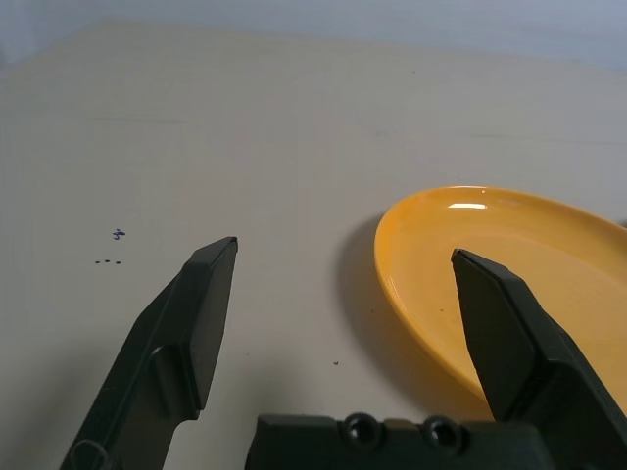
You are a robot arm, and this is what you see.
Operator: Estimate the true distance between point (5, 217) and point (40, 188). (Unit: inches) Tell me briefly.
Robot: ~1.4 inches
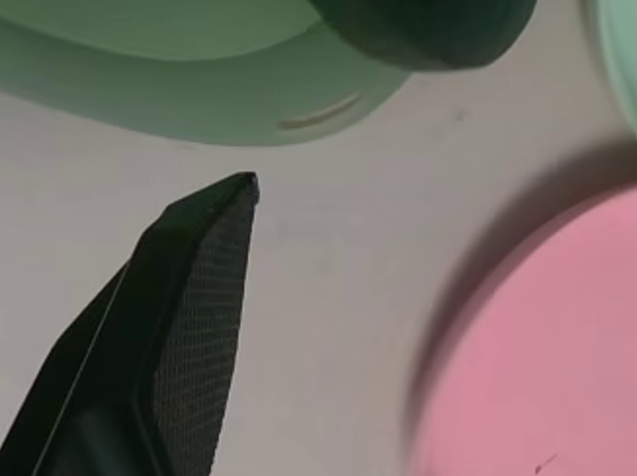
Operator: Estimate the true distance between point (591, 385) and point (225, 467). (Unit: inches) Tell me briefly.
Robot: ~5.7 inches
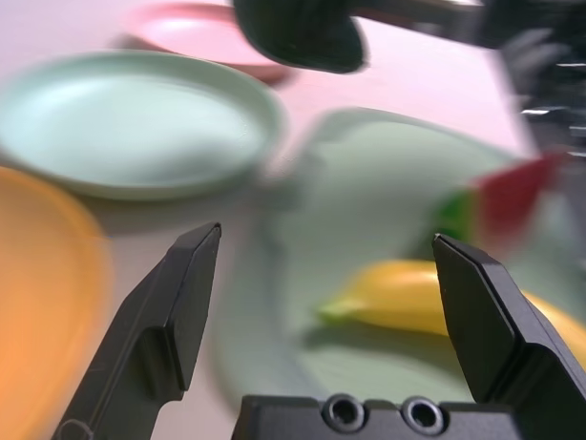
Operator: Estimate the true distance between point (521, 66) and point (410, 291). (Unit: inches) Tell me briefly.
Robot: ~62.8 inches
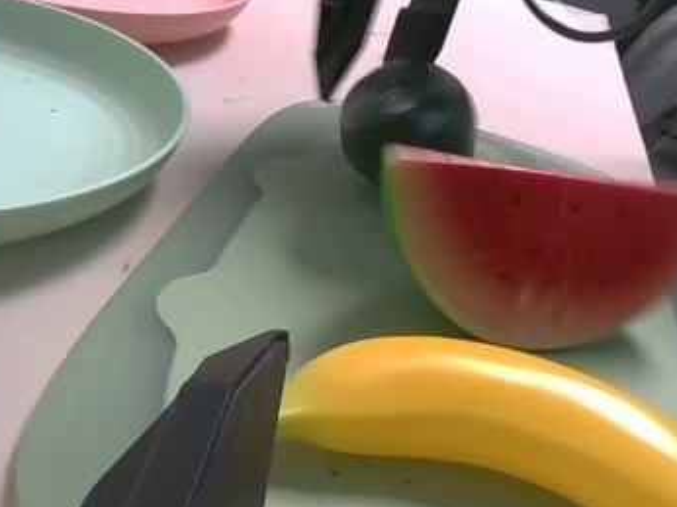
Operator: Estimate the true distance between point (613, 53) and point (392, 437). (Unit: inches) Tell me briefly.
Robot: ~21.0 inches
